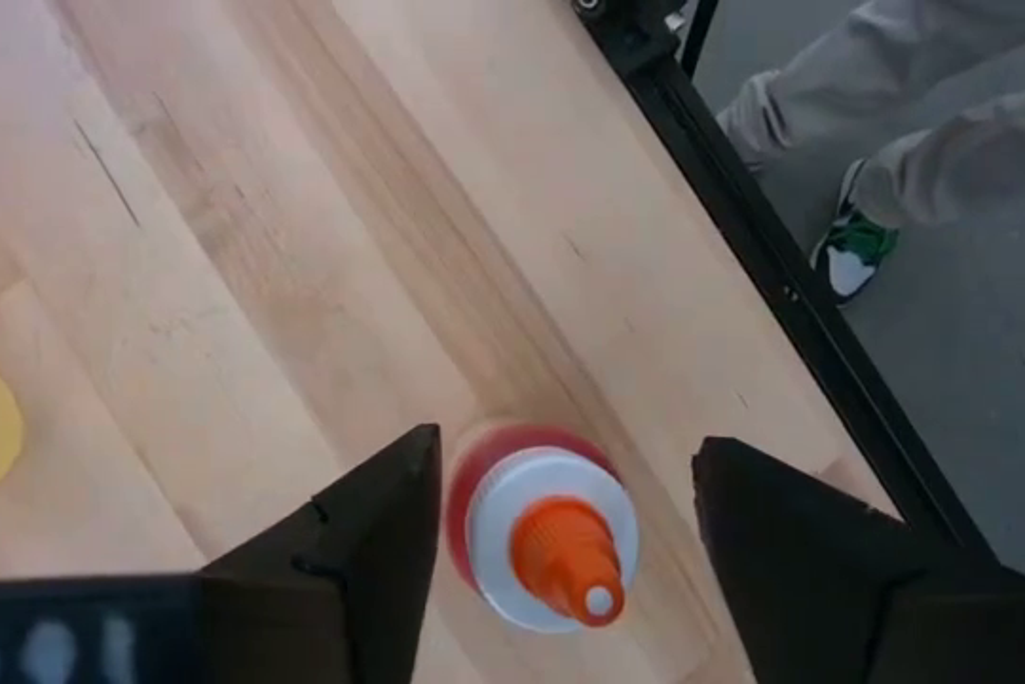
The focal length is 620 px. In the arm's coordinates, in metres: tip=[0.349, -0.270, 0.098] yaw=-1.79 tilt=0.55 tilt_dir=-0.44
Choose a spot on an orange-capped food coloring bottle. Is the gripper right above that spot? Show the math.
Orange-capped food coloring bottle: at (543, 542)
Where the gripper would land: (576, 455)
Gap right in the image: about -0.010 m
Gap up in the image: about -0.011 m
Image right, in the arm's axes = (cos(yaw), sin(yaw)) = (cos(-1.79), sin(-1.79)) = (-0.217, -0.976)
Image up, in the arm's axes = (-sin(yaw), cos(yaw)) = (0.976, -0.217)
Move = gap right * image right + gap up * image up = -0.010 * (-0.217, -0.976) + (-0.011) * (0.976, -0.217) = (-0.009, 0.012) m
New position = tip + move = (0.349, -0.270) + (-0.009, 0.012) = (0.340, -0.258) m
Length of the move = sqrt((-0.009)^2 + 0.012^2) = 0.015 m
Lined up (within 0.02 m)? 0.015 < 0.02, so yes
